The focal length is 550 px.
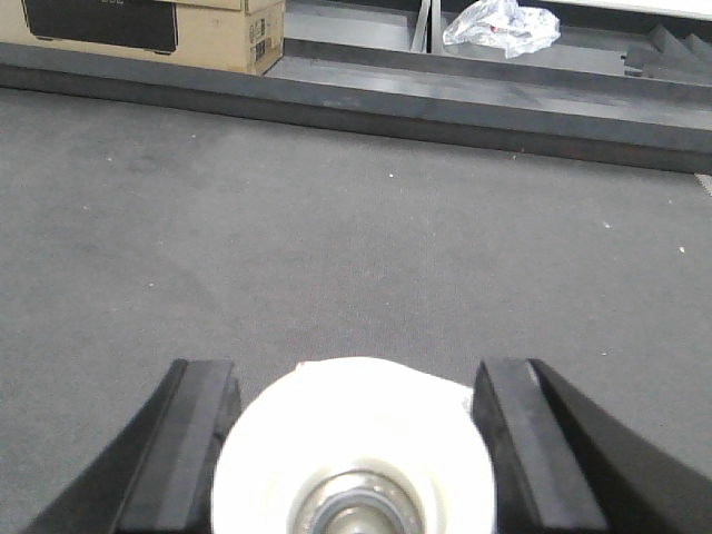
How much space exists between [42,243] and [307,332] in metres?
0.336

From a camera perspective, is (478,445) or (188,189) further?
(188,189)

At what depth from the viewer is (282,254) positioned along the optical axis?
672mm

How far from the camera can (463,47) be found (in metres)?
1.353

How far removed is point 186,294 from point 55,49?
539 mm

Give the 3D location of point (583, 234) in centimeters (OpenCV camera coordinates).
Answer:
(31.5, -2.0, 76.3)

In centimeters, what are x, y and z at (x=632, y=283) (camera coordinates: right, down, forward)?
(34.6, 4.3, 69.2)

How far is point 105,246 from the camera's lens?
0.652m

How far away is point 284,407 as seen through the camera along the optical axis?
0.325 ft

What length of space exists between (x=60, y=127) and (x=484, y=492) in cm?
93.1

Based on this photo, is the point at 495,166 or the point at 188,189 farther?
the point at 495,166

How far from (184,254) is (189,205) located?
4.00 inches

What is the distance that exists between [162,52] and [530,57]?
3.140 feet

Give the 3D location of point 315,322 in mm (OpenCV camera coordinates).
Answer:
(-43, 79, 591)

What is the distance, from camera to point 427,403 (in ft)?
0.329

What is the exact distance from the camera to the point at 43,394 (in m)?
0.490

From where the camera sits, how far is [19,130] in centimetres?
83.9

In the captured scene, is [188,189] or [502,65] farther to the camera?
[502,65]

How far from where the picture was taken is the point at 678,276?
0.712 m

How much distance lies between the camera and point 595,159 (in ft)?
3.092

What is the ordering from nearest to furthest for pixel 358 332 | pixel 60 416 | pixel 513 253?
1. pixel 60 416
2. pixel 358 332
3. pixel 513 253

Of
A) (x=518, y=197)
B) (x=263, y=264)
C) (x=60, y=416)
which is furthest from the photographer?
(x=518, y=197)

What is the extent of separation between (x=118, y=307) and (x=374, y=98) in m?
0.517
